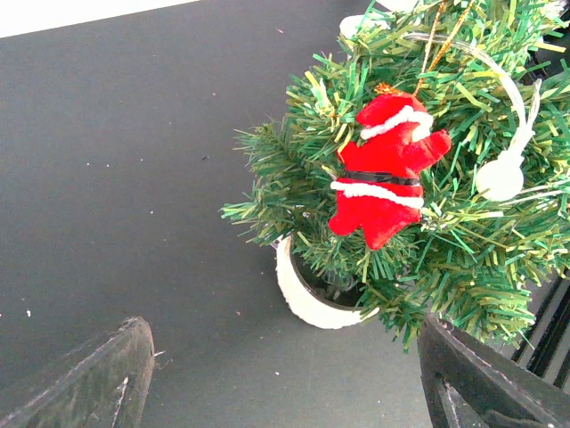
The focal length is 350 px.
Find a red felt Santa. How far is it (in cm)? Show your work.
Position in the image: (386, 170)
Edges: (360, 229), (415, 98)
Apparent span = sqrt((415 - 360)^2 + (229 - 98)^2) = 142 px
True span ≈ 5.0 cm
Depth = focal length * true span / apparent span = 350 * 5.0 / 142 = 12.3 cm
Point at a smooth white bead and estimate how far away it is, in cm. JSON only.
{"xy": [499, 178], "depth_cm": 12.4}
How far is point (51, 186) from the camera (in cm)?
35.8
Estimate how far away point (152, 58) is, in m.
0.506
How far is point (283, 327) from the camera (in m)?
0.326
